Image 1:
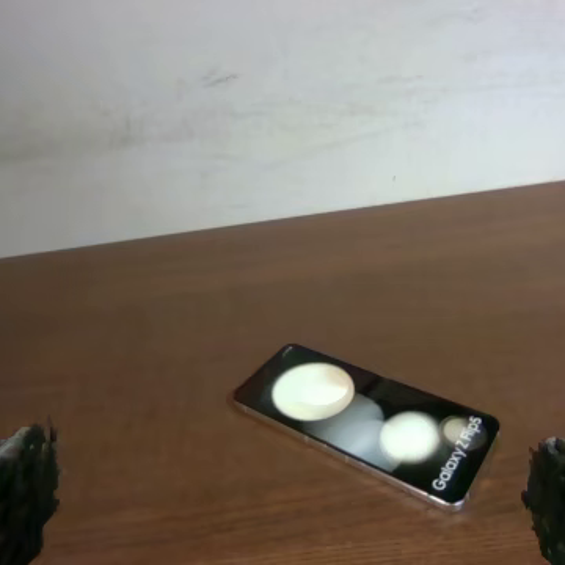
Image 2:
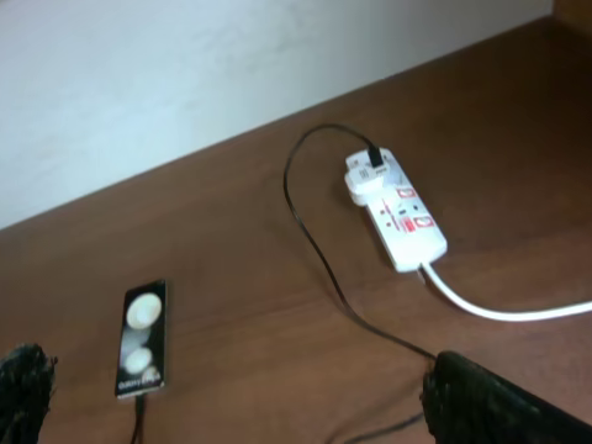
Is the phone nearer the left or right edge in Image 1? right
